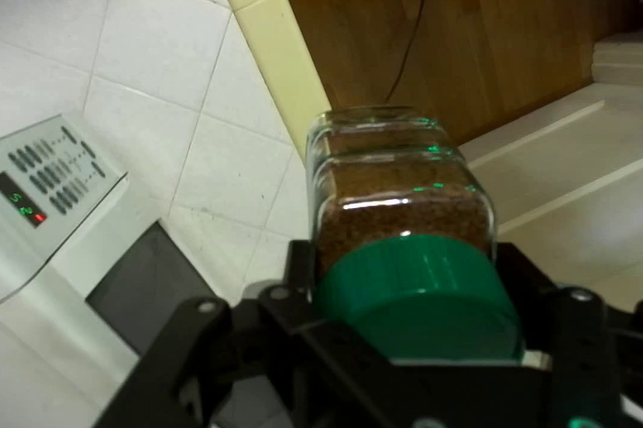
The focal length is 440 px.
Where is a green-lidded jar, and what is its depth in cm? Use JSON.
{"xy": [404, 220], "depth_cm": 14.6}
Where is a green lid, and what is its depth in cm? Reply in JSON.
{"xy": [412, 288], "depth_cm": 12.8}
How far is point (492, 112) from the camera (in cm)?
144.7
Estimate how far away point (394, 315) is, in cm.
13.1
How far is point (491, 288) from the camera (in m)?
0.133
